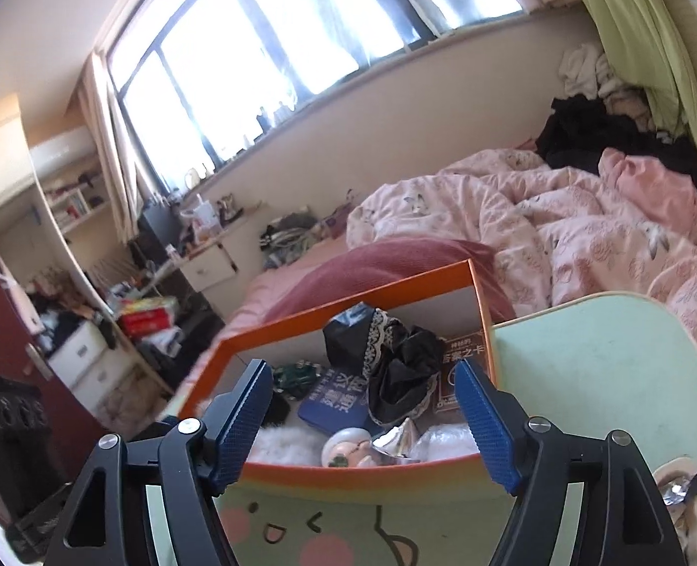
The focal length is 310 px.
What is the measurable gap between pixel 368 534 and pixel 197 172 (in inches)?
78.13

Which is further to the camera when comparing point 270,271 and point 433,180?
point 270,271

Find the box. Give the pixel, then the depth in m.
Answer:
(344, 472), 0.111 m

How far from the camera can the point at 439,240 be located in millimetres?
340

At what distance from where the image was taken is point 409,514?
13.1 centimetres

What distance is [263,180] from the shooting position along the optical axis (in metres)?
1.485

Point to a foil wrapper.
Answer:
[682, 487]

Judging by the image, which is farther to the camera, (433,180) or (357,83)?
(357,83)

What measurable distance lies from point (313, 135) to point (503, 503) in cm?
142.2

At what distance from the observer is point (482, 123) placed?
1.005 meters

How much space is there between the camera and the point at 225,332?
1102 millimetres

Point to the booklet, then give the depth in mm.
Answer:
[334, 405], 204 mm

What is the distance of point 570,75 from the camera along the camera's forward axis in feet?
2.319

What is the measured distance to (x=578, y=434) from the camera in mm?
115

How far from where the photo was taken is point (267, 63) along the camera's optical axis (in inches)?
48.51

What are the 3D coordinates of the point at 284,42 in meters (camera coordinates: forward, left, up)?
(1.149, 0.332, 1.183)

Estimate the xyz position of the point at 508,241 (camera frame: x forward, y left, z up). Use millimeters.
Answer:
(429, -247, 64)

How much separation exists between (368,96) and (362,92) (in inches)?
1.30

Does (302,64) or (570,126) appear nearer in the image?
(570,126)

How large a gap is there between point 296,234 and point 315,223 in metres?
0.114
